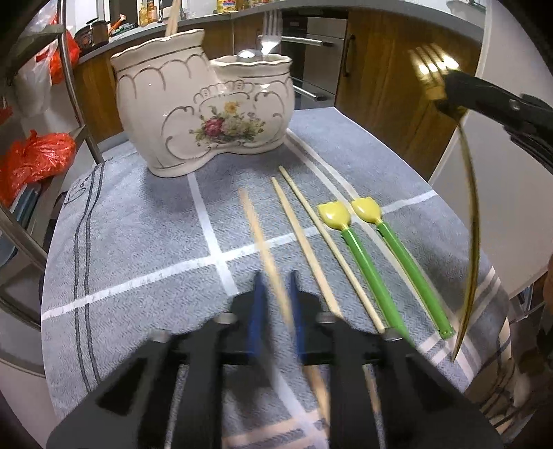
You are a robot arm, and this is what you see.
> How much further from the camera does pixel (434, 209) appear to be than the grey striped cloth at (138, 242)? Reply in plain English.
Estimated 1.2 inches.
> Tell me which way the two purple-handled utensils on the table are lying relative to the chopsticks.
The two utensils have green handles, not purple, and they lie to the right of the chopsticks.
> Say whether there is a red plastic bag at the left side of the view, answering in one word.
Yes
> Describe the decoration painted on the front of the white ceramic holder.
A bunch of colorful flowers
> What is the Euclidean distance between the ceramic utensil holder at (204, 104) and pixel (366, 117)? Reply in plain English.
~21.7 inches
